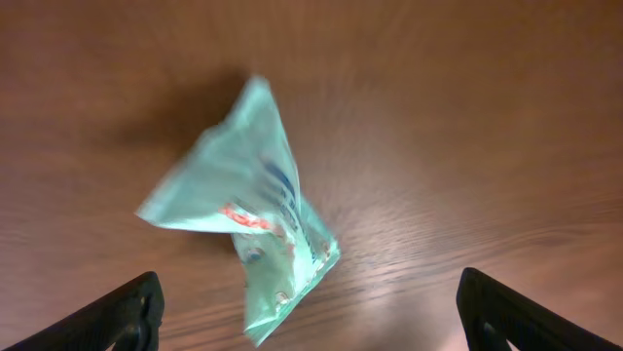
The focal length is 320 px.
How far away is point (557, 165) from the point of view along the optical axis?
288 mm

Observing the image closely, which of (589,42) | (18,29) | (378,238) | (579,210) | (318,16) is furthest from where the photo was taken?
(579,210)

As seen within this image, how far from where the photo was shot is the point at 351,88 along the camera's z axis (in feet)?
0.66

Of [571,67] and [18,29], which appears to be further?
[571,67]

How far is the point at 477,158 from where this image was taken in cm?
25.1

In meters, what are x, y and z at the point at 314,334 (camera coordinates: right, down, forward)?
(0.001, 0.120, 0.238)

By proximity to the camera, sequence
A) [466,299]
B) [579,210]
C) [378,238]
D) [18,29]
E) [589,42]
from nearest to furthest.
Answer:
[466,299], [18,29], [378,238], [589,42], [579,210]

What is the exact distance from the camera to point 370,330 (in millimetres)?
257

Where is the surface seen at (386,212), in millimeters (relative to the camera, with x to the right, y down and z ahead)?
(54, 26, 233)

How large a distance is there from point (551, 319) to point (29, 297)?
0.23m

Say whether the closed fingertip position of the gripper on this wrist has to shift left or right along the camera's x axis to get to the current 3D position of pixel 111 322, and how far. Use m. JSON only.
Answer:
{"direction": "left", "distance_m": 0.046}

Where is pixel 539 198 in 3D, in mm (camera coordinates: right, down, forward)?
(211, 21, 291)

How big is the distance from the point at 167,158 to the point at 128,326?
0.11 meters

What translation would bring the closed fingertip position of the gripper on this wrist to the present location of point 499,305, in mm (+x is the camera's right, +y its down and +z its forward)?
(45, -3, -21)

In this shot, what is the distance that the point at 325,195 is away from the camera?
0.21m

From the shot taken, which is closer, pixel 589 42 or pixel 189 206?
pixel 189 206

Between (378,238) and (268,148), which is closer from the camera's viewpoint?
(268,148)

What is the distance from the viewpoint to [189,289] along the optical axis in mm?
195

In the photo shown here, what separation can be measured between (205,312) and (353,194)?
0.12m

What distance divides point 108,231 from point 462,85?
0.25 meters

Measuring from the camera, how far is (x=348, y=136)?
8.16 inches

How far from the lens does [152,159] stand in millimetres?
170

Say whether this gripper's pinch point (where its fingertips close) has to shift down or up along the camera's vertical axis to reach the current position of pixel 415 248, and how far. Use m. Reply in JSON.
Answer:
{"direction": "down", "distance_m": 0.023}

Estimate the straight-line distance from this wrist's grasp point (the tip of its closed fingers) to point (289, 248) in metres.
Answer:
0.06

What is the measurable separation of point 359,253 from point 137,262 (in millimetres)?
146

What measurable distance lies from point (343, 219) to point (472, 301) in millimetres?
137

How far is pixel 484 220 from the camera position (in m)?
0.27
